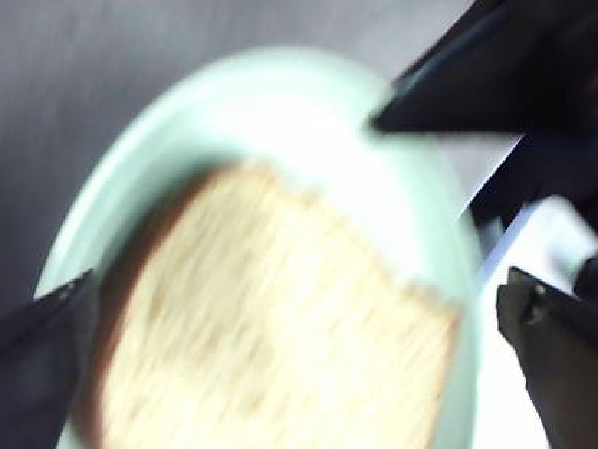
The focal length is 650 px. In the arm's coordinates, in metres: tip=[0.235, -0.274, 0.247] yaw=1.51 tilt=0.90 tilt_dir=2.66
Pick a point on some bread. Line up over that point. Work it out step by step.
Bread: at (275, 374)
Spot straight below the gripper: (226, 349)
Gap right in the picture ~ 0.013 m
Gap up in the picture ~ -0.005 m
Picture right, in the arm's axes = (cos(yaw), sin(yaw)) = (cos(1.51), sin(1.51)) = (0.061, 0.998)
Picture up, in the arm's axes = (-sin(yaw), cos(yaw)) = (-0.998, 0.061)
Move = gap right * picture right + gap up * picture up = 0.013 * (0.061, 0.998) + (-0.005) * (-0.998, 0.061) = (0.006, 0.013) m
Goal = tip + move = (0.235, -0.274) + (0.006, 0.013) = (0.241, -0.261) m
Length of the move = sqrt(0.006**2 + 0.013**2) = 0.014 m
Already lined up (within 0.02 m)? 0.014 < 0.02, so yes
